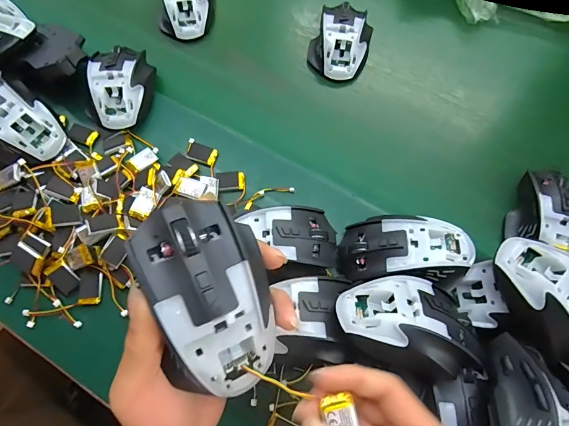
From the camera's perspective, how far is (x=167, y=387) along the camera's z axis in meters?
0.193

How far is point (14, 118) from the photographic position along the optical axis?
35.5cm

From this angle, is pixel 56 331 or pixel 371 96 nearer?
pixel 56 331

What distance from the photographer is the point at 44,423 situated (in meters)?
0.708

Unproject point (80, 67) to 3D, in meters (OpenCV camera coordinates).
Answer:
(-0.234, -0.166, 0.399)

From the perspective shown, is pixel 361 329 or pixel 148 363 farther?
pixel 361 329

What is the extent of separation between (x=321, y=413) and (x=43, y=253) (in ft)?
0.981

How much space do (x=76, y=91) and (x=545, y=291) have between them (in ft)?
1.663

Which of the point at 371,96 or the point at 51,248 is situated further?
the point at 371,96

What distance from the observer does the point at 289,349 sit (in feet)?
0.930

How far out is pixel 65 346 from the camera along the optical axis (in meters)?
0.352

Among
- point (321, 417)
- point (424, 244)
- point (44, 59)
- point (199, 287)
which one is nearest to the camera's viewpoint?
point (199, 287)

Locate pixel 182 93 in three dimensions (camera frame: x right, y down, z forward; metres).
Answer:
(-0.128, -0.151, 0.442)

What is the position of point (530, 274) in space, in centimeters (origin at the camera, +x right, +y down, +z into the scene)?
(19.5, 4.9, 28.3)

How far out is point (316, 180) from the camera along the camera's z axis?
1.311 feet

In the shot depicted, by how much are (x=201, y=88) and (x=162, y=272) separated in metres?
0.331

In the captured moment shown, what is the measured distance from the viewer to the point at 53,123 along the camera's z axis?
37.7 cm

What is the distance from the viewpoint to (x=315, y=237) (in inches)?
12.91

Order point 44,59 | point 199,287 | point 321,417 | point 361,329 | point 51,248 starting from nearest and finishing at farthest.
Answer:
point 199,287, point 321,417, point 361,329, point 51,248, point 44,59

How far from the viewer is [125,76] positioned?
0.399m

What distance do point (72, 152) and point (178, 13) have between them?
231mm

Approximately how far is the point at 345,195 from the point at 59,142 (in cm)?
31.7

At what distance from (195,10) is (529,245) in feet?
1.536
